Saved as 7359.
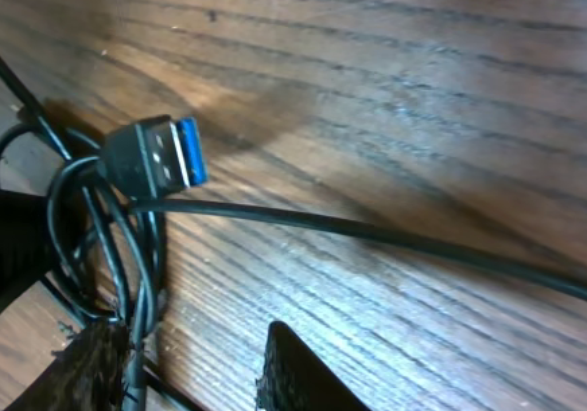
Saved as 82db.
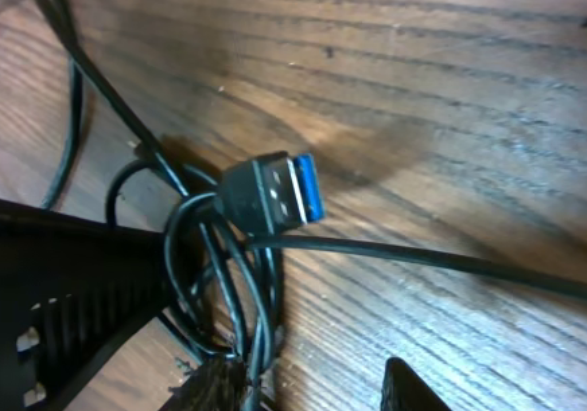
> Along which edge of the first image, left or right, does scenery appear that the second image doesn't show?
Right.
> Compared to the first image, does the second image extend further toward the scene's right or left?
Left.
